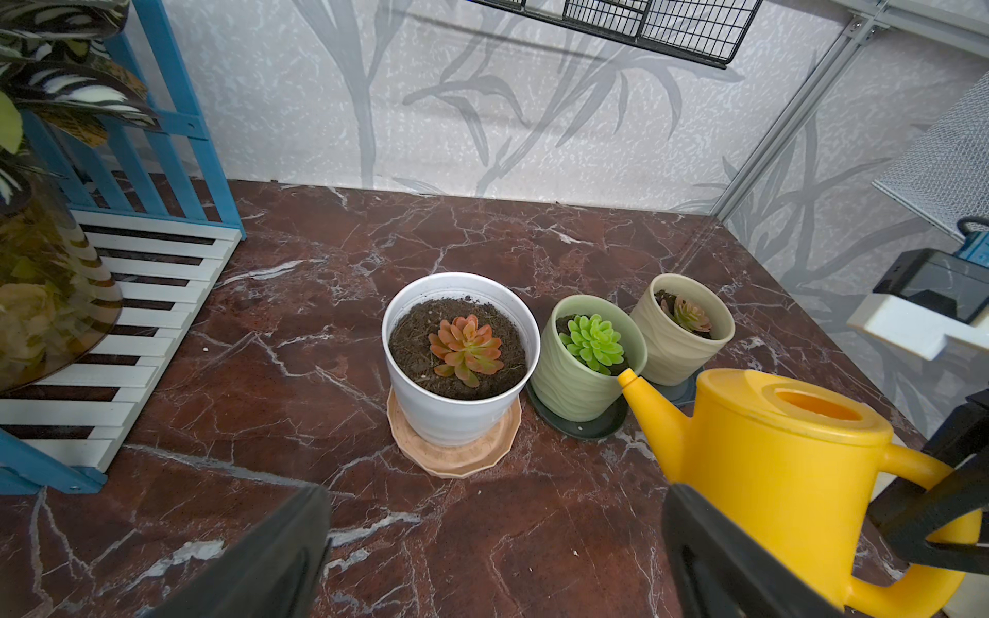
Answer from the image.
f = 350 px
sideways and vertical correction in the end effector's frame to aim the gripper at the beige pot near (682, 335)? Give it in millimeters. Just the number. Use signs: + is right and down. [+208, +108]
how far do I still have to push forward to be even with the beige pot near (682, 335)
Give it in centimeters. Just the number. 26.2
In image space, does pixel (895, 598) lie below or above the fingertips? below
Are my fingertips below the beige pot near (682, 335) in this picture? yes
